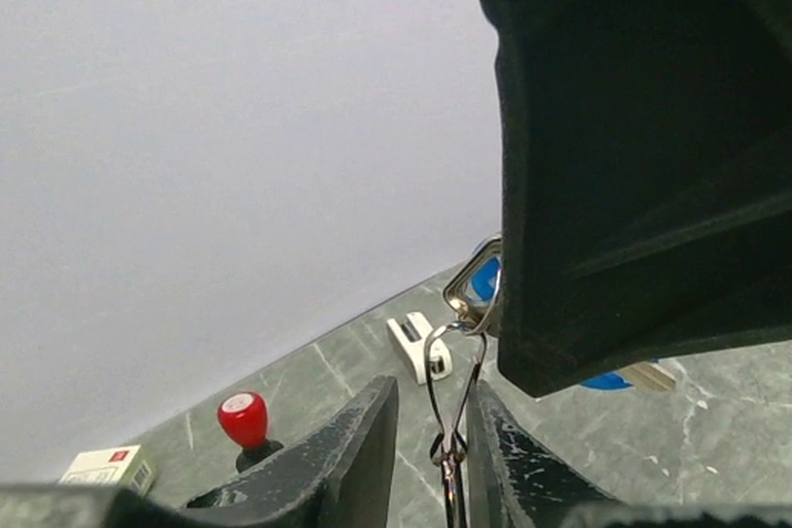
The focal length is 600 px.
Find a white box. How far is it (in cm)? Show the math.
Position in the image: (121, 464)
Edge pixels: (74, 460), (153, 472)
Size in pixels = sqrt((153 - 74)^2 + (472 - 460)^2) = 80 px
True size: about 6.0 cm
Depth = focal length * true size / size in pixels = 600 * 6.0 / 80 = 45.0 cm
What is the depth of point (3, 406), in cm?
51.0
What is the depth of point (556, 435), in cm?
47.9
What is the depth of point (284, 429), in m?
0.539
